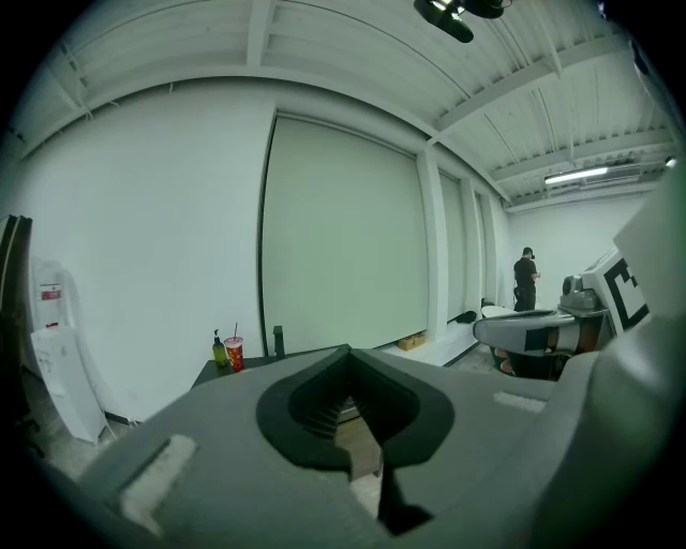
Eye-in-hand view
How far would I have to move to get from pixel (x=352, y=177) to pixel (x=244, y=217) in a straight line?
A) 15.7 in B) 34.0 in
B)

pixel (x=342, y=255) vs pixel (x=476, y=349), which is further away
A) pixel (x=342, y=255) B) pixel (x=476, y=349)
B)

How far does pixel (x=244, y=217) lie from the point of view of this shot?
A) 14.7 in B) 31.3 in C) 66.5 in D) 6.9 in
B)

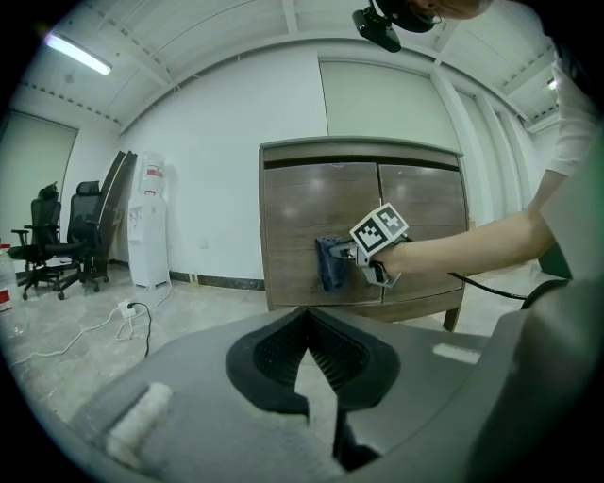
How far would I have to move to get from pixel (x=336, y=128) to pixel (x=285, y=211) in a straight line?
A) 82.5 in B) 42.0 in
B)

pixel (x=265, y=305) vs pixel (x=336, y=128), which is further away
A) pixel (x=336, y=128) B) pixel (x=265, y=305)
A)

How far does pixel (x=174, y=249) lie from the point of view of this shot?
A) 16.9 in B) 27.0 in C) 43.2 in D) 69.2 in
C)

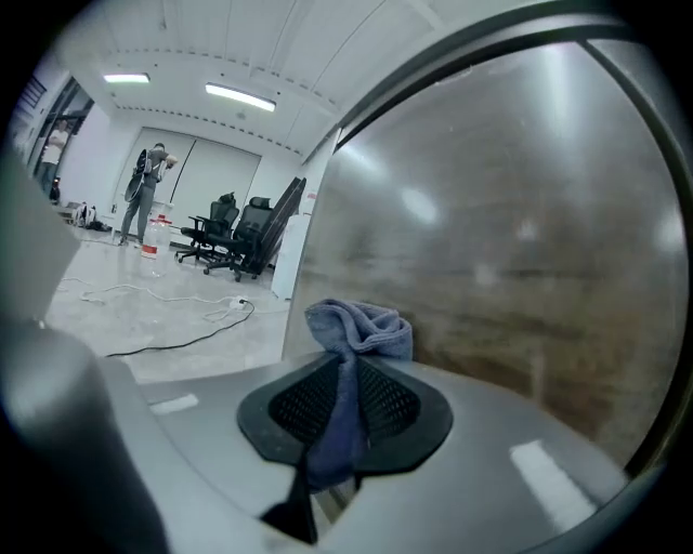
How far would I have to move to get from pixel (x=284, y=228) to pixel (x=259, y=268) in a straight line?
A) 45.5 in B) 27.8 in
B)

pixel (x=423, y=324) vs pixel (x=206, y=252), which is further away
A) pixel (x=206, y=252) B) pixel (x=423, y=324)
A)

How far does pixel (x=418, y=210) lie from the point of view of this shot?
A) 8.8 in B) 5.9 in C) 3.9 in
C)

